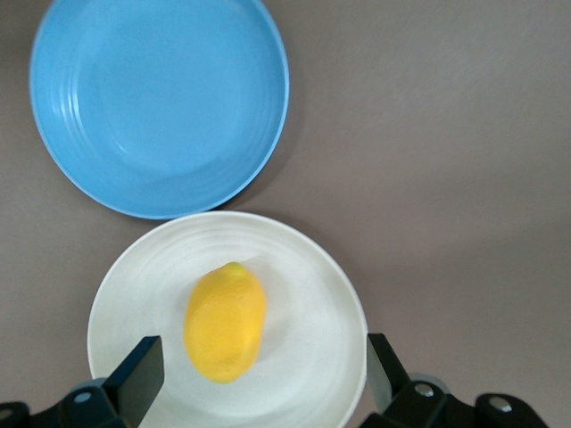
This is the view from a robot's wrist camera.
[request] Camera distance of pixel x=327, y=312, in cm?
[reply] 27.5
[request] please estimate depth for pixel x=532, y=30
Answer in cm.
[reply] 27.3
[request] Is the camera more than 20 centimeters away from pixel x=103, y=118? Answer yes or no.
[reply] yes
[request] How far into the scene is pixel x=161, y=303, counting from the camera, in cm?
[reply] 27.7
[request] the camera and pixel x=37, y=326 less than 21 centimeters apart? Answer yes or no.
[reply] no
